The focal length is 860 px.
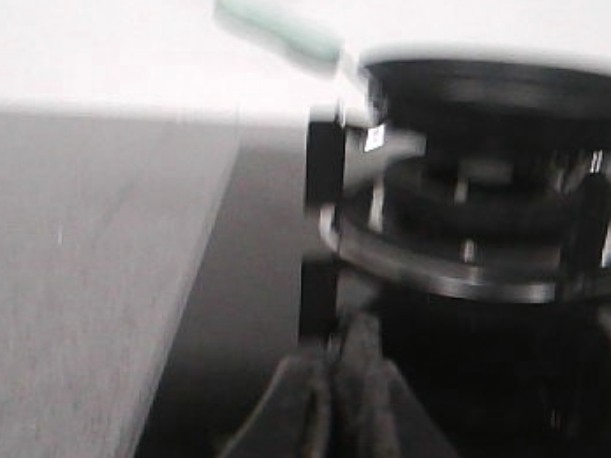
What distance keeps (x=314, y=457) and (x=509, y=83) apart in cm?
45.0

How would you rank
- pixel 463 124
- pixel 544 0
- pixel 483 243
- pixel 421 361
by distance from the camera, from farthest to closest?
pixel 544 0, pixel 483 243, pixel 463 124, pixel 421 361

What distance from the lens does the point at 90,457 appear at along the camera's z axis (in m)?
0.28

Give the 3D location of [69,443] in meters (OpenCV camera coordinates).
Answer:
(-0.077, 0.070, 0.288)

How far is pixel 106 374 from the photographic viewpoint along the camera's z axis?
33.0 centimetres

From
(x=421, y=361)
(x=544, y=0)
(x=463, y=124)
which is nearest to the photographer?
(x=421, y=361)

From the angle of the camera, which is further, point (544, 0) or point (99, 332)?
point (544, 0)

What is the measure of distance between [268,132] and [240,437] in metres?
0.62

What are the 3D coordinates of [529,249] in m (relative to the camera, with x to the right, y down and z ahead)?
(0.110, 0.010, 0.419)

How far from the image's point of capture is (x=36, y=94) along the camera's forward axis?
0.74 meters

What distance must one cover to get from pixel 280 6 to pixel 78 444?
492 mm

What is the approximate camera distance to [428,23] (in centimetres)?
70.8

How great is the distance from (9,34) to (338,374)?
0.67 meters

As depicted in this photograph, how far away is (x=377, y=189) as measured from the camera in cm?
47.3

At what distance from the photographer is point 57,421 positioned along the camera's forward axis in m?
0.30

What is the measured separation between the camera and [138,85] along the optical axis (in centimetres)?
73.2

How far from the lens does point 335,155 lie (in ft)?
1.45

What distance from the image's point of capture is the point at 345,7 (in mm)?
705

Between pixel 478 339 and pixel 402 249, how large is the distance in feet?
0.23

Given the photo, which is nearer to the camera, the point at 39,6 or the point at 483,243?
the point at 483,243

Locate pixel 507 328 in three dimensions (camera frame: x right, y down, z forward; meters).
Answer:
(0.088, 0.043, 0.372)

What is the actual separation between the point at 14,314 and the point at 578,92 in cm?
32.5
